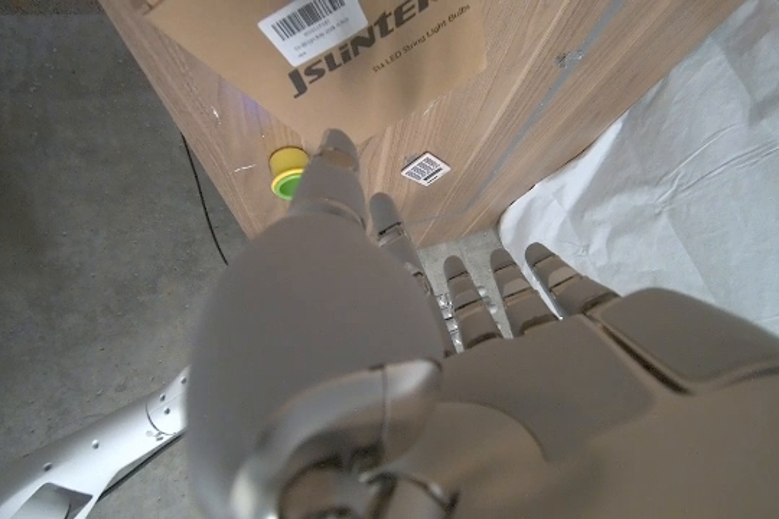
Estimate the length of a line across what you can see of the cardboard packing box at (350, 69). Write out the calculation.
Physical size ≈ 18.0 cm
Edges: (211, 69), (482, 69)
Size in pixels = 482 − 211 = 271 px
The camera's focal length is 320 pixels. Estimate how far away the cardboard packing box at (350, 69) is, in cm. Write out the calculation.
Depth = focal length × physical size / size in pixels = 320 × 18.0 / 271 = 21.3 cm
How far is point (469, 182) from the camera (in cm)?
65.8
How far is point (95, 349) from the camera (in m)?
0.698
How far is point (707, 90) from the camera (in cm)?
52.3
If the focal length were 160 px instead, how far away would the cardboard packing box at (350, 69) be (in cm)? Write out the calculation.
Depth = focal length × physical size / size in pixels = 160 × 18.0 / 271 = 10.6 cm
